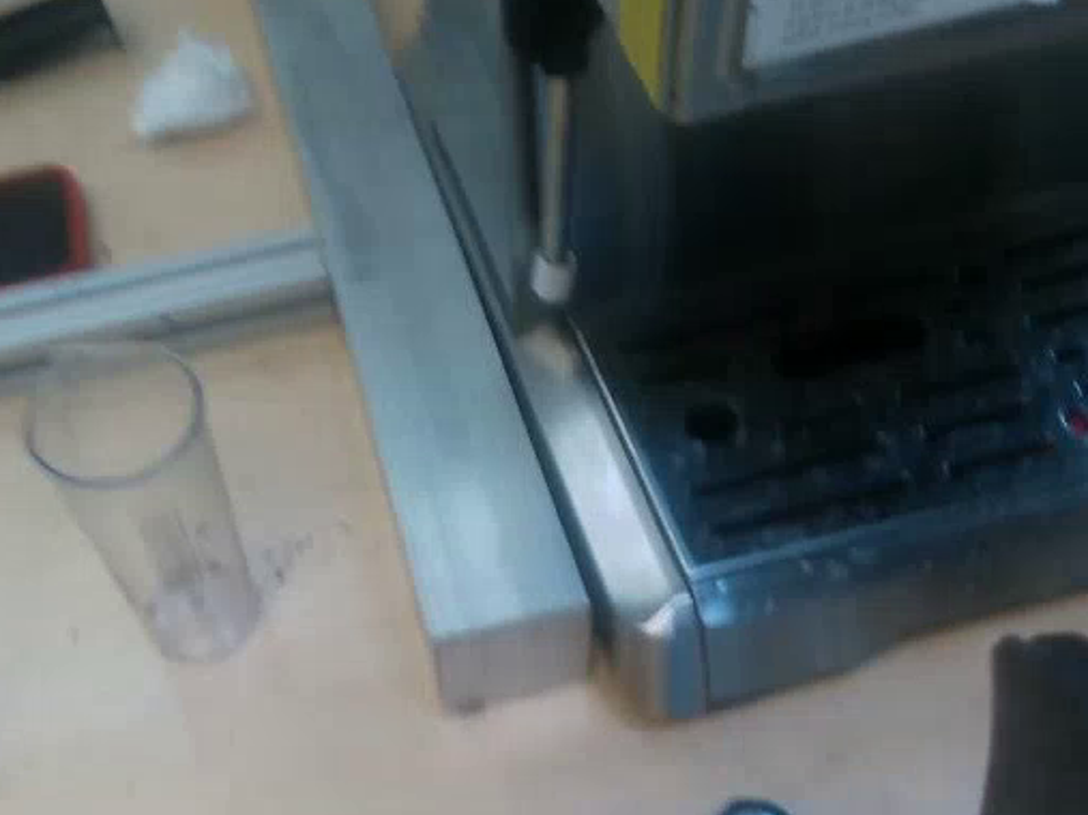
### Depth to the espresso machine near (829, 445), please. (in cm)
41.7 cm

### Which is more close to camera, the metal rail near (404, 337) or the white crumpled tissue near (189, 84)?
the metal rail

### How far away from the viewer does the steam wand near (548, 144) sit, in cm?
38.9 cm

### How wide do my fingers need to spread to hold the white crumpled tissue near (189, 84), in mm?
43 mm

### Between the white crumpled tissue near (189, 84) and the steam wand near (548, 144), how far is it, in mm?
273 mm

